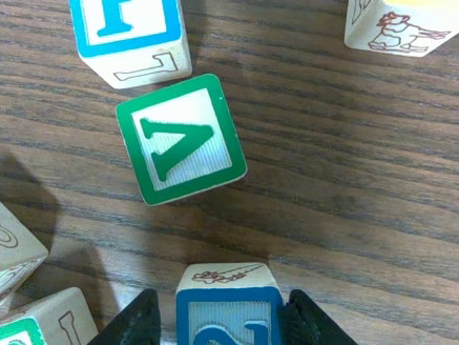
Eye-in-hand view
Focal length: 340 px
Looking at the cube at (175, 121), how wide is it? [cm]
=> around 2.9 centimetres
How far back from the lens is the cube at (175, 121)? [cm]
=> around 9.3 centimetres
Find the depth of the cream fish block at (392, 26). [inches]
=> around 4.1 inches
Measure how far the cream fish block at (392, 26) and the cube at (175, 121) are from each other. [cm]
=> around 7.2 centimetres
